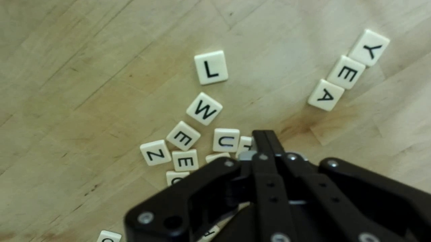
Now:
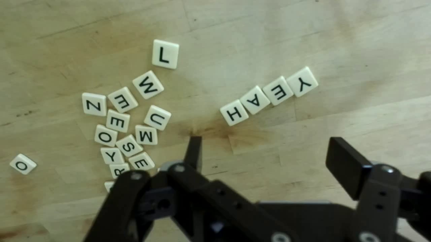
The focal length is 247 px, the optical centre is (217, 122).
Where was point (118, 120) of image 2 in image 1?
[185, 159]
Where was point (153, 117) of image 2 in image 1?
[221, 141]
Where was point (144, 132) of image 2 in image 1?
hidden
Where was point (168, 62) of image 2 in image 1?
[217, 74]
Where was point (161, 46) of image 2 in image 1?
[205, 60]
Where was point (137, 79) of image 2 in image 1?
[191, 107]
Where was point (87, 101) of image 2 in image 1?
[148, 152]
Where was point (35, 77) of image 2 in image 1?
[87, 149]
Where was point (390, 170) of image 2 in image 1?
on the gripper
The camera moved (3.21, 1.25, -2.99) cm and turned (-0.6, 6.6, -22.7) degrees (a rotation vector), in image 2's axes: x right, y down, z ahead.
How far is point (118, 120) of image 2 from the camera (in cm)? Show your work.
Same point in image 1: (185, 159)
Lens distortion: small
Corrected for the turn = (185, 159) rotated by (0.6, -6.6, 22.7) degrees = (145, 136)
Disparity in x = 145 - 118 = 27 px
Pixels from centre = 145 - 217 = -72 px
Depth = (focal length × move right - pixels from centre × move ahead) / disparity = (247 × 3.21 - (-72) × (-2.99)) / 27 = (792.87 - 215.28) / 27 = 577.59 / 27 = 21.4 cm
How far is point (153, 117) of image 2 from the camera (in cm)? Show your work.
Same point in image 1: (221, 141)
Lens distortion: small
Corrected for the turn = (221, 141) rotated by (0.6, -6.6, 22.7) degrees = (186, 133)
Disparity in x = 186 - 153 = 33 px
Pixels from centre = 186 - 217 = -31 px
Depth = (focal length × move right - pixels from centre × move ahead) / disparity = (247 × 3.21 - (-31) × (-2.99)) / 33 = (792.87 - 92.69) / 33 = 700.18 / 33 = 21.2 cm
